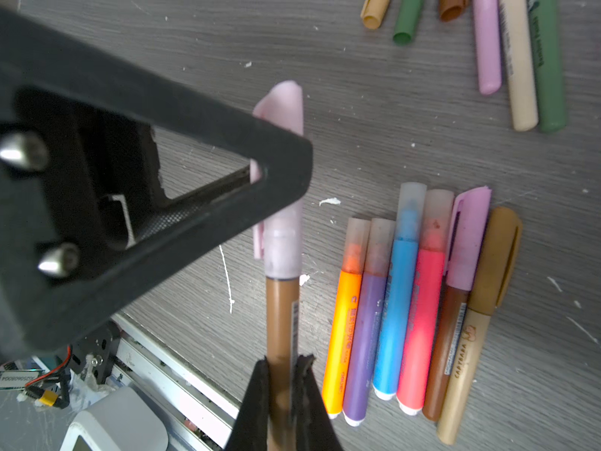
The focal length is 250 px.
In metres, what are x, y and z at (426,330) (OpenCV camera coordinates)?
(0.076, 0.060, 0.160)

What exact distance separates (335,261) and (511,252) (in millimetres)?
104

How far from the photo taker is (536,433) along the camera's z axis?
5.96 inches

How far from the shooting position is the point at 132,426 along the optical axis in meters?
0.215

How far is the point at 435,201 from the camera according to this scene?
6.45 inches

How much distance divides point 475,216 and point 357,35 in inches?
5.67

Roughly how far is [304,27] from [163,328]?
284 mm

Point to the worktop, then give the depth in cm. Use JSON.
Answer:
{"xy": [405, 149], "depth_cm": 18.0}

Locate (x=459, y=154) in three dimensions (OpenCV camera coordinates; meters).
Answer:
(0.101, -0.042, 0.170)

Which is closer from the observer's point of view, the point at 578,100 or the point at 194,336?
the point at 578,100

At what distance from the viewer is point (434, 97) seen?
17.5 cm

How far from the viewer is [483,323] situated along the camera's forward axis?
0.152 metres

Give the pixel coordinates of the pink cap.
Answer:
(284, 230)

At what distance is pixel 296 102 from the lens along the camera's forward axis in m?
0.090

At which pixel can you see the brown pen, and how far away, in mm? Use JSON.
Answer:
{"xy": [280, 312], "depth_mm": 78}

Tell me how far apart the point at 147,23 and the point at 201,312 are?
0.287 metres

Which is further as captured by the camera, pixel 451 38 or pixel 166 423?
pixel 166 423

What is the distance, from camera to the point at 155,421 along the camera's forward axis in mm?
231

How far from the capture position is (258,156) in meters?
0.073
